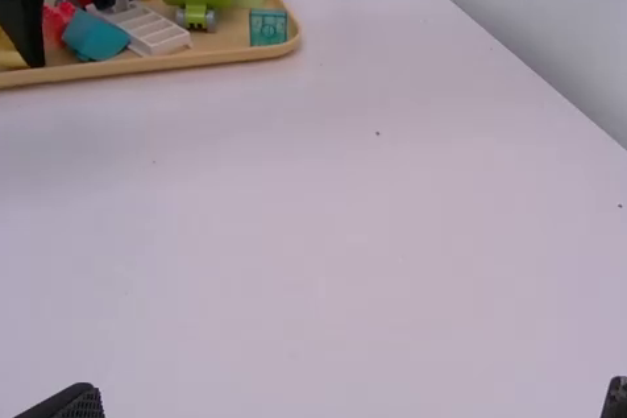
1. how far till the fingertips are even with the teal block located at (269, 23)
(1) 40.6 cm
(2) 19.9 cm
1
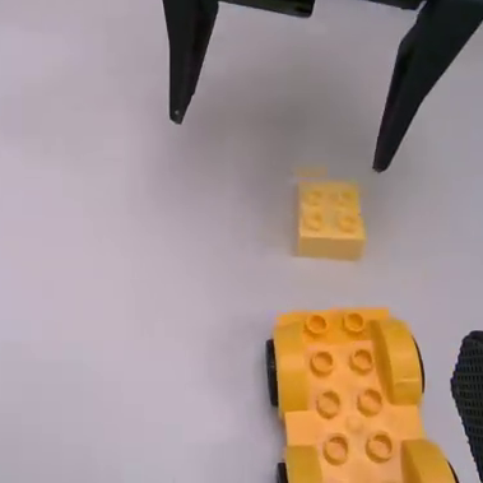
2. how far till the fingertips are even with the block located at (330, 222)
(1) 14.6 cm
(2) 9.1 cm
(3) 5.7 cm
1
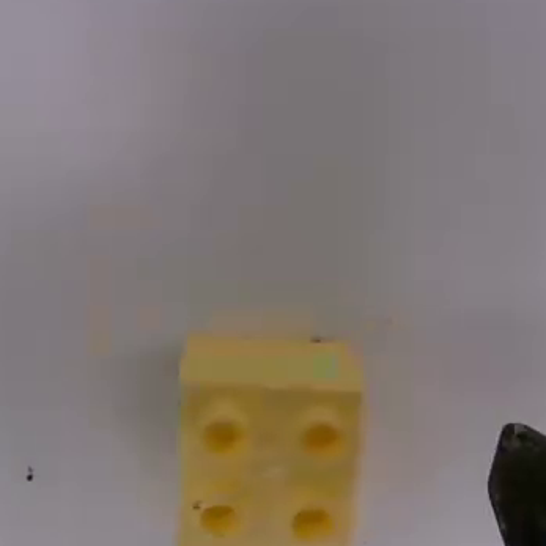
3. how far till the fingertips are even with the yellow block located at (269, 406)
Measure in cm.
0.7 cm.
